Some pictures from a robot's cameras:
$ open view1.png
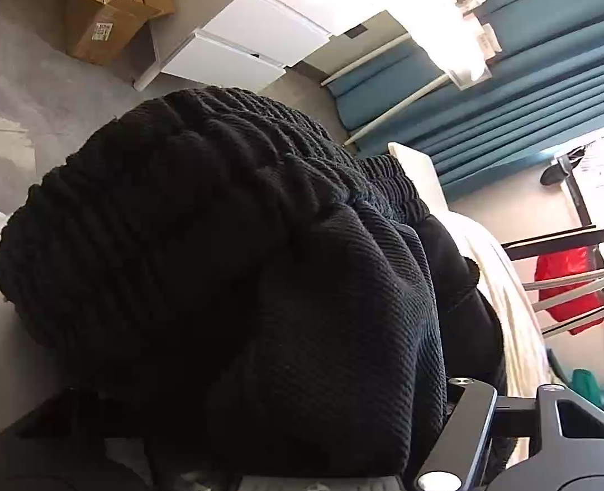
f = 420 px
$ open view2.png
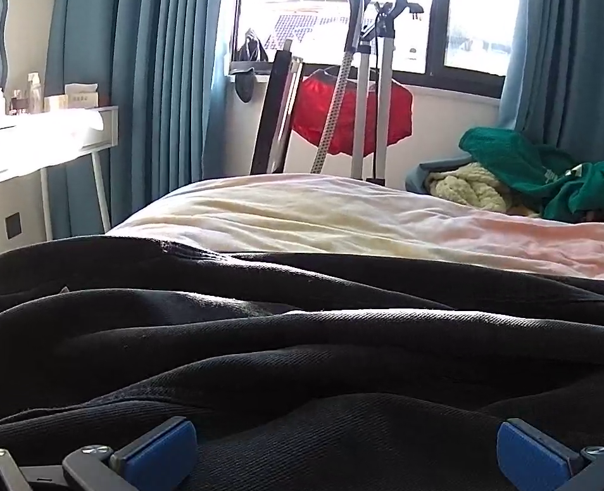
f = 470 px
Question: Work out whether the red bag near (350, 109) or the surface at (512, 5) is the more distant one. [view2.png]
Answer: the surface at (512, 5)

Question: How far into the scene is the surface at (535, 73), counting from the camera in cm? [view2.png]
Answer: 158 cm

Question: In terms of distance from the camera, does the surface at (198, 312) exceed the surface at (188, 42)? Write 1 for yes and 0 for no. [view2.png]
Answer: 0

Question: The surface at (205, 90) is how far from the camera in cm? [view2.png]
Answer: 177 cm

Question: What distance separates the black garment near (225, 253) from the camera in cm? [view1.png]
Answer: 8 cm

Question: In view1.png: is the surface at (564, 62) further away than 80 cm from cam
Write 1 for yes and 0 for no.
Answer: 1

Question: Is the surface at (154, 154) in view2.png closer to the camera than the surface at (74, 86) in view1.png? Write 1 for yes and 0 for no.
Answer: 0

